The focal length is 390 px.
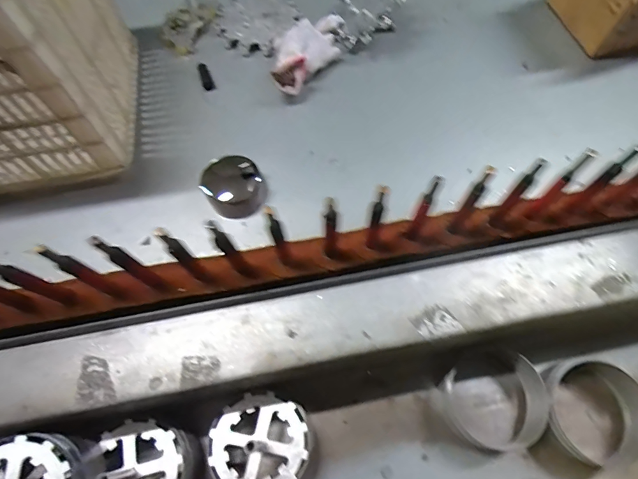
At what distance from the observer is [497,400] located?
0.582 m

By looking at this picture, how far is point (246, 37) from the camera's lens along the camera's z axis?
65.2 centimetres

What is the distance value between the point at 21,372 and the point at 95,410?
9.5 centimetres

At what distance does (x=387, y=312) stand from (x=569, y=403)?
35.7 cm

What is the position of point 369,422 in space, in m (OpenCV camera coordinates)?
(0.078, 0.277, 0.586)

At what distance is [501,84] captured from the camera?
24.03 inches

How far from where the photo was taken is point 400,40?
66.2cm

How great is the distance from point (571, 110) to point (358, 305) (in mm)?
456

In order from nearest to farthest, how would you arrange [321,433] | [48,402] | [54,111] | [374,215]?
[374,215] < [48,402] < [54,111] < [321,433]

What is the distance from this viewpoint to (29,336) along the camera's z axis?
0.465 meters

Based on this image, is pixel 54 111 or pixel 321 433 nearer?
pixel 54 111

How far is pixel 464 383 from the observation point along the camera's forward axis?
0.589 metres

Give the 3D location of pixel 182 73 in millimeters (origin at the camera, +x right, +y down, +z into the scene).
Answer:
(-223, -273, 649)

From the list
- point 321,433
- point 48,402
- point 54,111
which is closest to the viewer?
point 48,402

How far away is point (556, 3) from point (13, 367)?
37.76 inches

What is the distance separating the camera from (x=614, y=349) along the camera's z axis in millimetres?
603

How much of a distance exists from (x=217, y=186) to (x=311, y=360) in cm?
25.7

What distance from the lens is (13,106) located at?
1.498 feet

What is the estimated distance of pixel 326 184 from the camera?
1.894ft

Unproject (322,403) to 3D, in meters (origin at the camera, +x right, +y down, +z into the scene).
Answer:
(0.007, 0.256, 0.606)

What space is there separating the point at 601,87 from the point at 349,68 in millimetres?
396

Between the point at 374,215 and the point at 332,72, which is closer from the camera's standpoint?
the point at 374,215

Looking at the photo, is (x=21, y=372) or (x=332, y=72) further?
(x=332, y=72)
